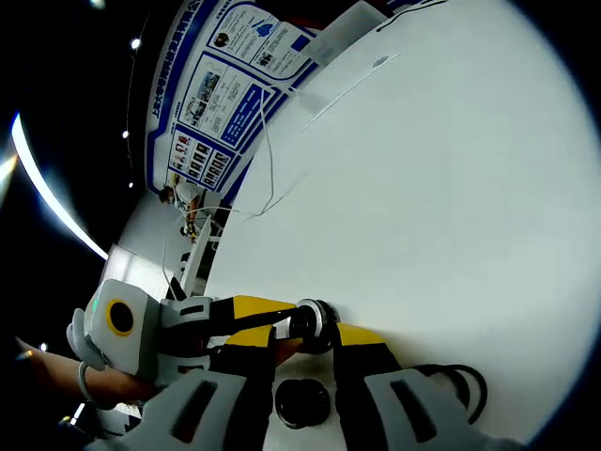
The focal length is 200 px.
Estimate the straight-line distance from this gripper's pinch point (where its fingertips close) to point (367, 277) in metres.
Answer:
0.050

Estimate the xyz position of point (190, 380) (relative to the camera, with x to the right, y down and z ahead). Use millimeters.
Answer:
(-40, 52, 46)

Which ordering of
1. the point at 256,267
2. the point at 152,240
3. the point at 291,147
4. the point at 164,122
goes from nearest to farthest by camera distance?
1. the point at 256,267
2. the point at 291,147
3. the point at 164,122
4. the point at 152,240

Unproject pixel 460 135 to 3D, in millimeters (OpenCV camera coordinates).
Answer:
(114, -70, 98)

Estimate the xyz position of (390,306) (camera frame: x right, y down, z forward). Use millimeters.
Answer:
(51, 45, 104)

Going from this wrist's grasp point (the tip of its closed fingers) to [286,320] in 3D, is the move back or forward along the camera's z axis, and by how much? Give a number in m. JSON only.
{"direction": "forward", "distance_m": 0.044}

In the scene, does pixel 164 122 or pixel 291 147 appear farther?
pixel 164 122

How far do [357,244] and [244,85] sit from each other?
7.610ft

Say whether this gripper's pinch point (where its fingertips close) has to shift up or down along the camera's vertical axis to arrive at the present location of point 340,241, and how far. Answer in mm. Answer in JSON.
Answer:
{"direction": "up", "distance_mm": 53}

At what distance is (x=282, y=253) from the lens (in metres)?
0.243

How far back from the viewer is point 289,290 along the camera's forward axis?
0.196m

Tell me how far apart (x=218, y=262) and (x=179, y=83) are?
2476 mm

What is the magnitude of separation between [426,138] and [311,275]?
0.158 metres

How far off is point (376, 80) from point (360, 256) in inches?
11.52

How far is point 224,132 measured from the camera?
226.2 centimetres

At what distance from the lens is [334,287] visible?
0.149m

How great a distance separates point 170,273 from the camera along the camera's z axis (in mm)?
3444

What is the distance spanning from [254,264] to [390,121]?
0.889 ft

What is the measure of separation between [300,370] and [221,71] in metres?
2.454

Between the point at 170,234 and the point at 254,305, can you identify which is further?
the point at 170,234

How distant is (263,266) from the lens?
27.2 cm

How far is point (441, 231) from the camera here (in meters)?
0.095

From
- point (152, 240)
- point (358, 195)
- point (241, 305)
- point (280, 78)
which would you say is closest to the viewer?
point (241, 305)

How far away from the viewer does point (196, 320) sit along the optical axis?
130 mm

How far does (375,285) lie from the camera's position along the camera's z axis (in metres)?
0.120

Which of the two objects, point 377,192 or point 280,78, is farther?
point 280,78

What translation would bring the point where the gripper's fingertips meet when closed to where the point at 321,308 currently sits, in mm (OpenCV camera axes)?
(8, -10, 2)
